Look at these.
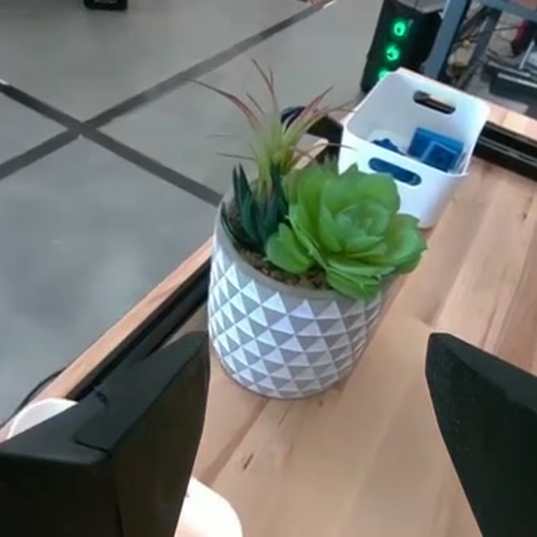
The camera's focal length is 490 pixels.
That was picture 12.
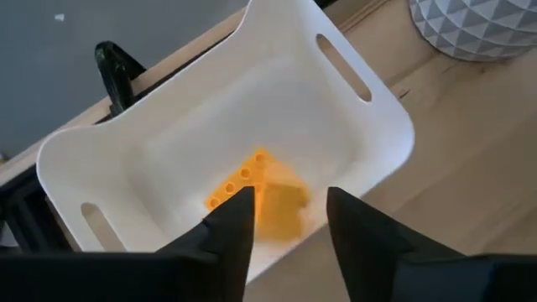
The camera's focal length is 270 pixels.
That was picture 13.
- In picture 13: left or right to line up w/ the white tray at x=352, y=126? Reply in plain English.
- To bring the tool in line with the white tray at x=352, y=126, nudge it right.
